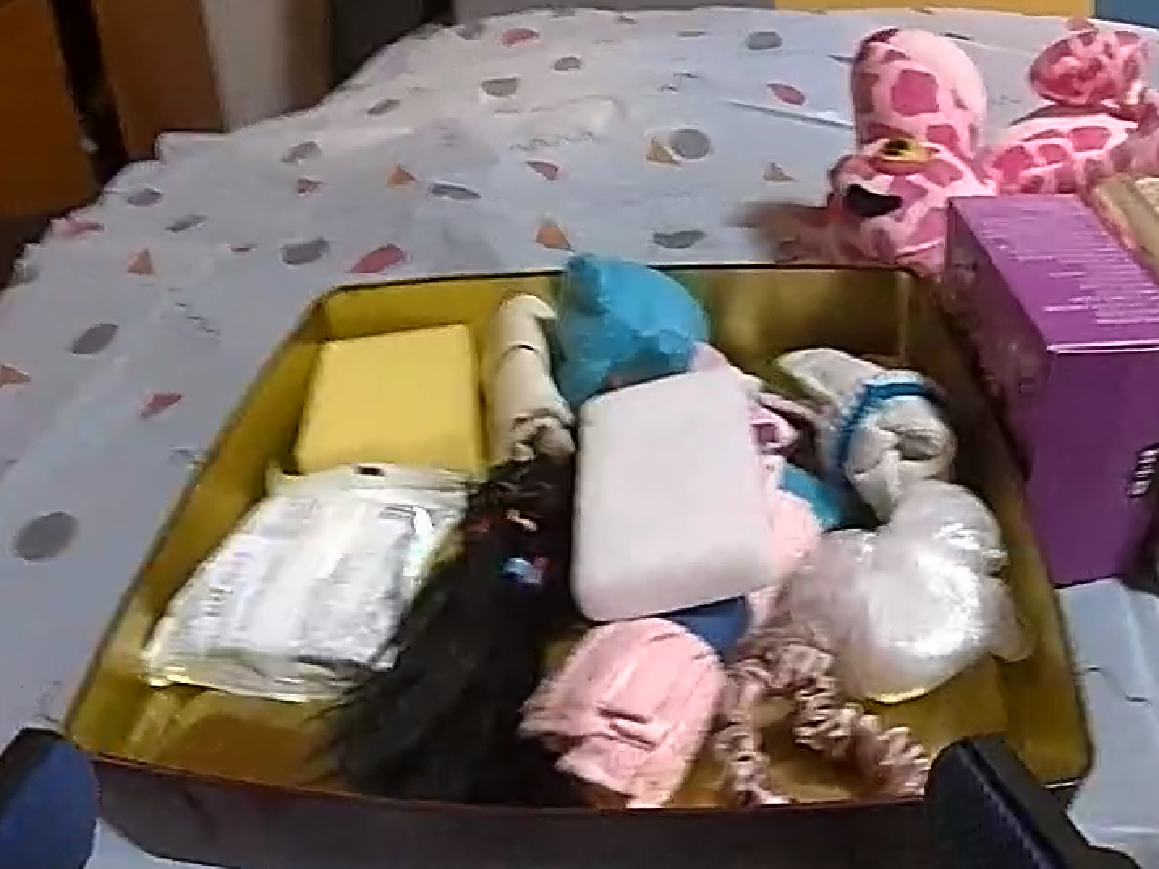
[request] If the photo is cropped starting at the lower edge, would the pink spotted plush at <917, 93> be removed before the yellow sponge?
A) no B) yes
[reply] A
[request] To help a person at the camera spot the pink spotted plush, should I tell them it's right or left of the yellow sponge?
A) left B) right
[reply] B
[request] Which vertical edge of the picture, left or right, is nearest to the yellow sponge?
A) left B) right
[reply] A
[request] To shift a digital zoom from framing the white foam block at <674, 487> to framing the pink spotted plush, which horizontal direction must the view pan in the image, left or right?
A) left B) right
[reply] B
[request] Would nudging the camera leftward bring the purple box at <1086, 356> closer to the middle of the view?
A) no B) yes
[reply] A
